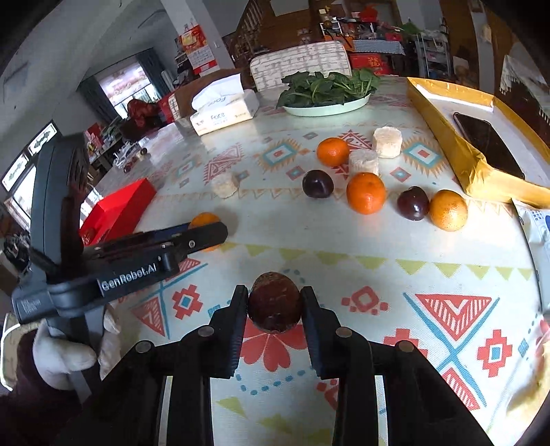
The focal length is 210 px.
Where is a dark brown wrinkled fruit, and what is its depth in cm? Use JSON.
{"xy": [318, 185], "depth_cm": 17.4}
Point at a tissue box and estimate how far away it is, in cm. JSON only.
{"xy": [228, 110], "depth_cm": 37.3}
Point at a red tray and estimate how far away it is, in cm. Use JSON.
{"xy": [113, 212], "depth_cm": 36.3}
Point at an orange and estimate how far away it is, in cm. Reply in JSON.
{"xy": [365, 192], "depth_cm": 14.3}
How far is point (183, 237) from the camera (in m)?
0.14
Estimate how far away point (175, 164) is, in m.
0.38
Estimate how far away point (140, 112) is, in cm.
257.8
